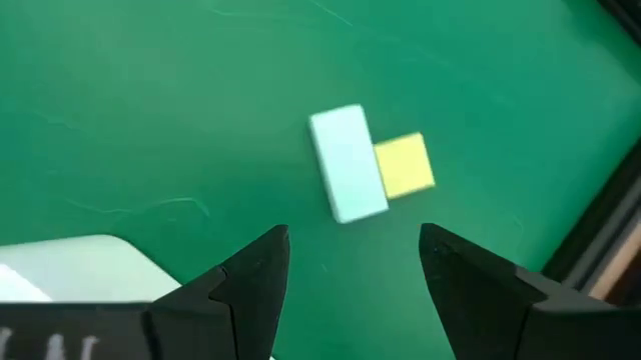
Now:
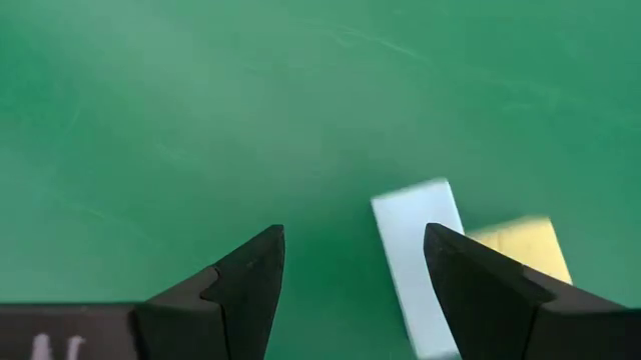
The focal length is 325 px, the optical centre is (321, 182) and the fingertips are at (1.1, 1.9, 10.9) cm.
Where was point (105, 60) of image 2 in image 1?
out of view
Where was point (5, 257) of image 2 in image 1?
out of view
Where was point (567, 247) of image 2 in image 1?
[431, 156]
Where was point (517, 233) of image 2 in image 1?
[403, 143]
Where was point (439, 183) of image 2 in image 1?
[356, 109]
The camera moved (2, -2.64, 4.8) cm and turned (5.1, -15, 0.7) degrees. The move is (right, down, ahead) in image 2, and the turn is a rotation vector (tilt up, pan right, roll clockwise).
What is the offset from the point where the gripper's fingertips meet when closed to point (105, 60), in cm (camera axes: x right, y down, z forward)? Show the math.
In image 1: out of view, so can't triangulate
Depth by eye ≈ 15.0 cm
Right of the camera = (x - centre x) × depth / focal length = (105 - 321) × 15.0 / 325 = -10.0 cm
Down from the camera = (y - centre y) × depth / focal length = (60 - 182) × 15.0 / 325 = -5.6 cm
Offset = (right, down, depth) - fingertips = (-10.0, -5.6, 15.0) - (1.1, 1.9, 10.9) = (-11.1, -7.5, 4.1) cm
Between the fingers? no
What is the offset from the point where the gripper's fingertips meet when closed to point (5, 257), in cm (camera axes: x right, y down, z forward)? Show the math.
In image 1: out of view, so can't triangulate
Depth by eye ≈ 14.9 cm
Right of the camera ≈ -14.7 cm
Down from the camera ≈ 3.5 cm
Offset = (right, down, depth) - fingertips = (-14.7, 3.5, 14.9) - (1.1, 1.9, 10.9) = (-15.8, 1.6, 4.0) cm
Between the fingers? no
